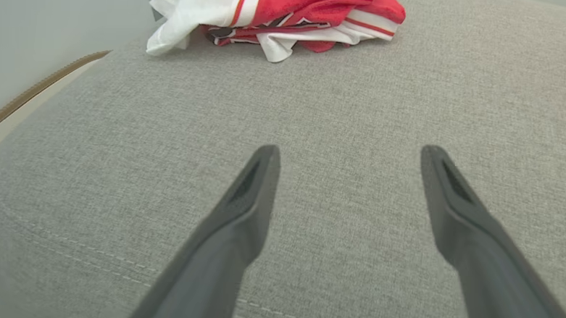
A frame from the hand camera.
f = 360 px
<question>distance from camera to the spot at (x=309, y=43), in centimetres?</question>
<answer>About 29.4 cm.</answer>
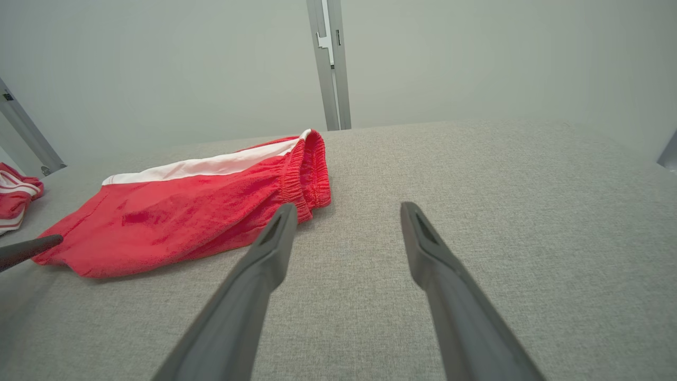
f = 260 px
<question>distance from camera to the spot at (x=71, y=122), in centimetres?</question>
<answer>About 81.0 cm.</answer>
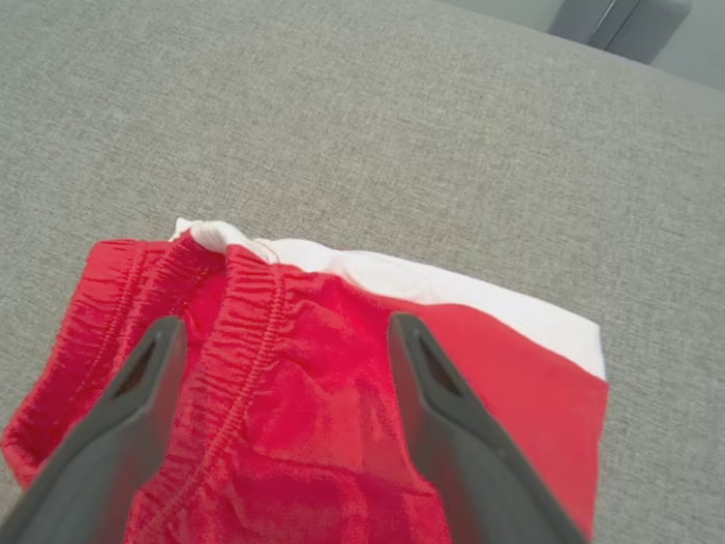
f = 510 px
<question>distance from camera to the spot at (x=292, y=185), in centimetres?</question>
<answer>About 22.0 cm.</answer>
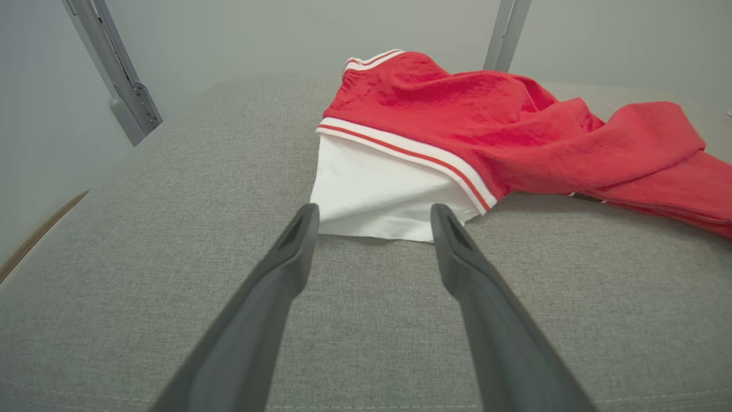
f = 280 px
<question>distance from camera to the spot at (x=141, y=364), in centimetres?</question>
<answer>About 16.3 cm.</answer>
